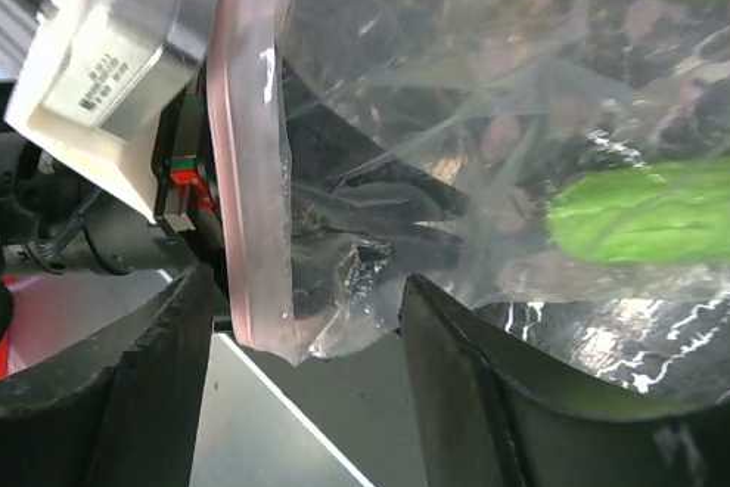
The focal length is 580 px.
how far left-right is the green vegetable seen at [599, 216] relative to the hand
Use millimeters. 142 mm to the right
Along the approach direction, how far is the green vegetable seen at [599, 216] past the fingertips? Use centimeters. ~9.2 cm
